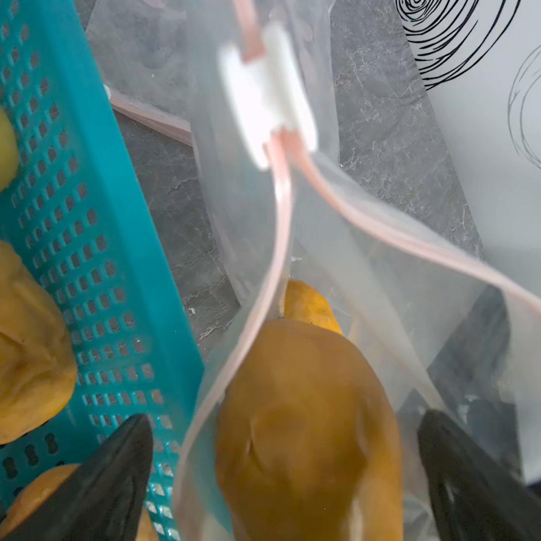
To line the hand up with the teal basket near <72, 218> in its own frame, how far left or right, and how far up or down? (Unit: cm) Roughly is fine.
Shift 9 centimetres left and 3 centimetres up.
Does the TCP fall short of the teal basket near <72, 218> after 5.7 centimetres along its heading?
Yes.
